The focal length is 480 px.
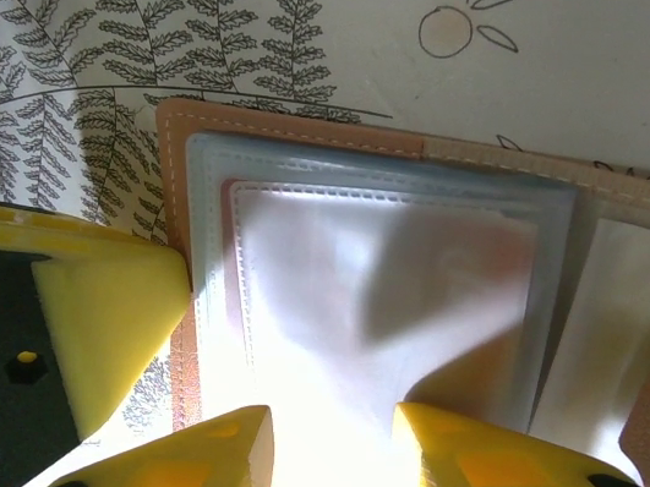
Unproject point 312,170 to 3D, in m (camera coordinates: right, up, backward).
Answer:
(-0.002, 0.013, -0.088)

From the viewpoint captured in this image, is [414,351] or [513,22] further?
[414,351]

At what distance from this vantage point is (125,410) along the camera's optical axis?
15.7 centimetres

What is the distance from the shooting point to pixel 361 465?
0.111m

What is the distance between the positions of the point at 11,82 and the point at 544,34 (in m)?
0.125

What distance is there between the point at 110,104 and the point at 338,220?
0.209ft

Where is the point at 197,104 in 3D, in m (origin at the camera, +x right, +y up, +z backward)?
(-0.027, 0.029, -0.101)

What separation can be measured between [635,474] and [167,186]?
0.367 ft

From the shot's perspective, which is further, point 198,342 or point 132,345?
point 198,342

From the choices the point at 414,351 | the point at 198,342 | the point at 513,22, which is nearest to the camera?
the point at 513,22

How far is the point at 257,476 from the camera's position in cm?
7.7

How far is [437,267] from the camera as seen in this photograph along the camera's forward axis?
3.30 inches

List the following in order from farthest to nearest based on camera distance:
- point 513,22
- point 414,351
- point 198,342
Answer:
point 198,342, point 414,351, point 513,22

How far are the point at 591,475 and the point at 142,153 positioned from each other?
0.350 ft

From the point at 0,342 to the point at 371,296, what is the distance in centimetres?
6.4

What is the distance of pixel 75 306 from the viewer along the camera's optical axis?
8.4cm

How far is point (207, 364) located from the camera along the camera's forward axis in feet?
0.403

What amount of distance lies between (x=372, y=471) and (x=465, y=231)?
0.209 ft

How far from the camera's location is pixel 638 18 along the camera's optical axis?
0.065 m

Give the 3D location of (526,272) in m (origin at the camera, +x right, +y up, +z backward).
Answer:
(0.034, -0.005, -0.079)

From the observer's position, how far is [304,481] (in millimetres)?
123

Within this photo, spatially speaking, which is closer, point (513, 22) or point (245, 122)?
point (513, 22)

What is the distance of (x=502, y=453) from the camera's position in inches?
2.77
